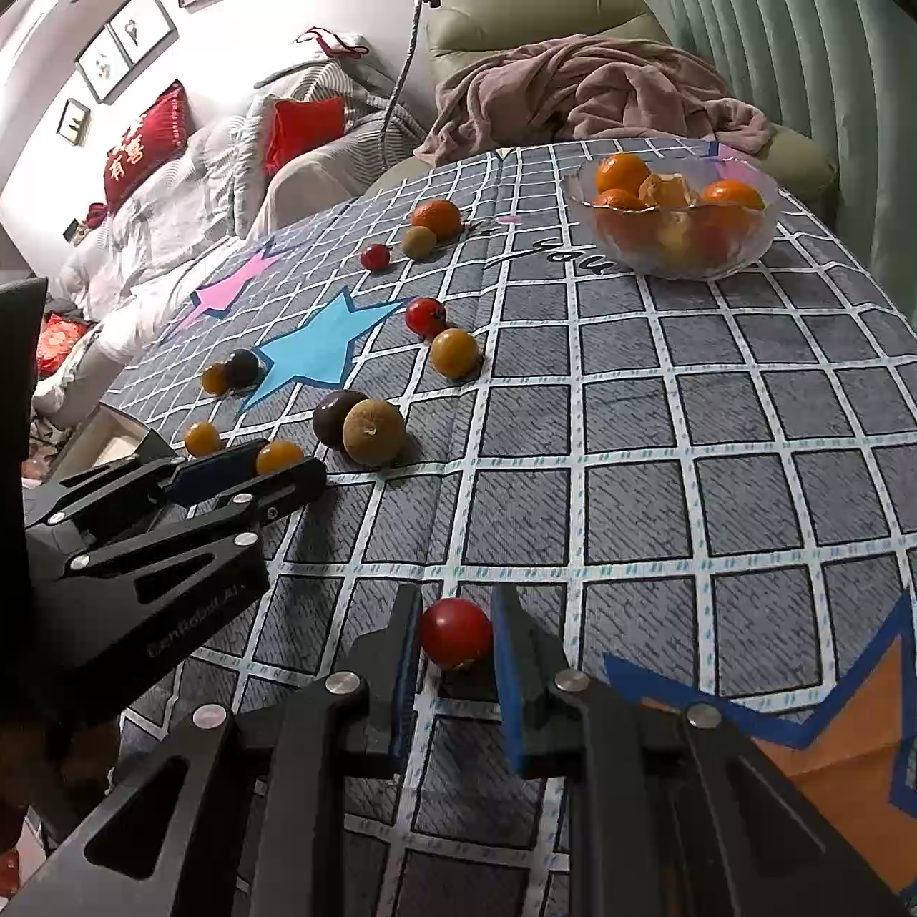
If a divider were set up midway between the small round red tomato-like fruit at pixel (454, 627) and the blue star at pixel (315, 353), which compartment would the small round red tomato-like fruit at pixel (454, 627) end up in, from the camera's view: left or right?
right
To set a cup at the far left of the pair in the image, next to which object should it go, the small round red tomato-like fruit at pixel (454, 627) or the blue star?
the blue star
Moving straight from the camera at a steady speed, which of the tan round fruit at pixel (375, 424) or the blue star would be reached later?
the blue star
